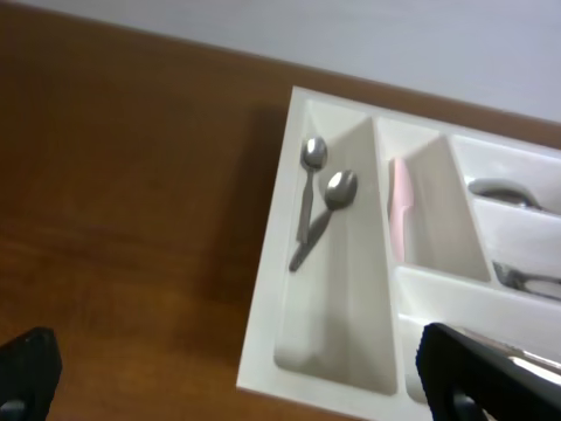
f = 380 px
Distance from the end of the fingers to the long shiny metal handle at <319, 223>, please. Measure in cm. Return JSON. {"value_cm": 27.1}
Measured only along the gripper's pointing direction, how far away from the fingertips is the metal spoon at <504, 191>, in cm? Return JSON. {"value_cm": 31.8}
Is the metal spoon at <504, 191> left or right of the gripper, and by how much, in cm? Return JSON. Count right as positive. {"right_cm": 29.3}
